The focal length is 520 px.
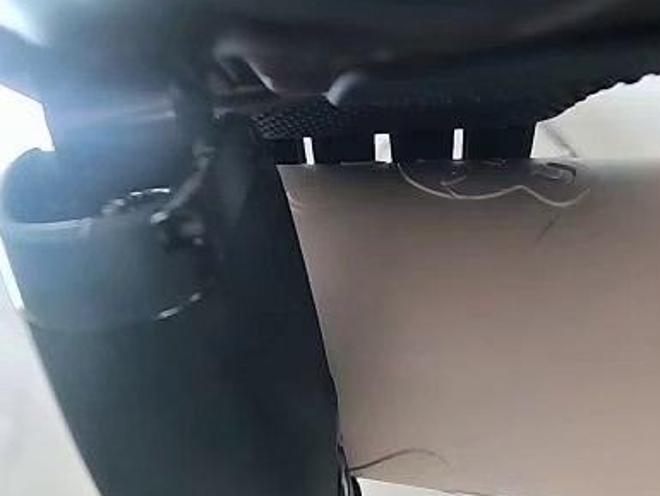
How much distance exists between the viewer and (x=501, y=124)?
87 millimetres

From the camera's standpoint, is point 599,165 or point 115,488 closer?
point 115,488

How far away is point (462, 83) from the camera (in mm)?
61

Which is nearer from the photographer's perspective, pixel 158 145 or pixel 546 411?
pixel 158 145

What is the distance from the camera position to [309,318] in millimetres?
76

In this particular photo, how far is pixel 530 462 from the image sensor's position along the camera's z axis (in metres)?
0.09

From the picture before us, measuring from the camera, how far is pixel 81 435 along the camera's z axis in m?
0.07

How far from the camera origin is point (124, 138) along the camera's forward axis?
63 mm

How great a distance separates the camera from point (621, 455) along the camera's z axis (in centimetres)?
8.5

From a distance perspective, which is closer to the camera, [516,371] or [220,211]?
[220,211]

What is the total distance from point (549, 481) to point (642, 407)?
20 mm

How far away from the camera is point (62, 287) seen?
6.2 centimetres

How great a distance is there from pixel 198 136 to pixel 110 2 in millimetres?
16

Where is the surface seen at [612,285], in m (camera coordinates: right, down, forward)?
(0.050, 0.007, 0.088)

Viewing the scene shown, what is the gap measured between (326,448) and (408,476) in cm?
2.0

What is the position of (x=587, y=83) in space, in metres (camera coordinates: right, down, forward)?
(0.032, -0.020, 0.064)

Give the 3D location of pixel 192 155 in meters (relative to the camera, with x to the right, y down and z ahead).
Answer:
(-0.016, -0.011, 0.062)

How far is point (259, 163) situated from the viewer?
0.219ft

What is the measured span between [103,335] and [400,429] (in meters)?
0.05
